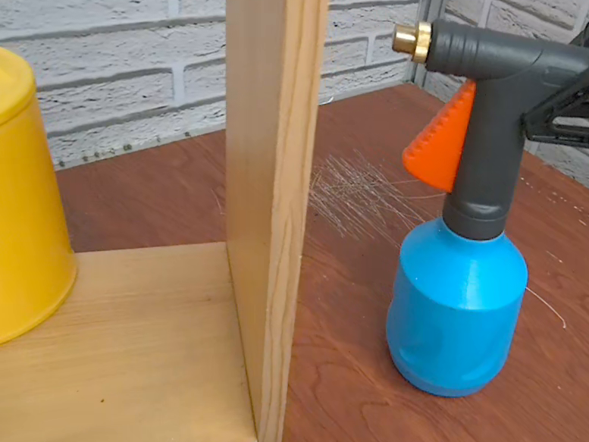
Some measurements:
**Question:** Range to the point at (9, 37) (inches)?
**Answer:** Maybe 19.9 inches.

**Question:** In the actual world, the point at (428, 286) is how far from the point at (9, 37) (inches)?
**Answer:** It comes to 16.6 inches.

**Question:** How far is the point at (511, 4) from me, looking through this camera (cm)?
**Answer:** Its depth is about 67.9 centimeters.

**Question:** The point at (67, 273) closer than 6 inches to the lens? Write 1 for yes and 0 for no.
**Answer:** 0

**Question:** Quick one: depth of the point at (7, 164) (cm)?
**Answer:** 26.1 centimeters, roughly.

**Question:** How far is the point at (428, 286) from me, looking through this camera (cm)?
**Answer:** It's about 32.2 centimeters away.

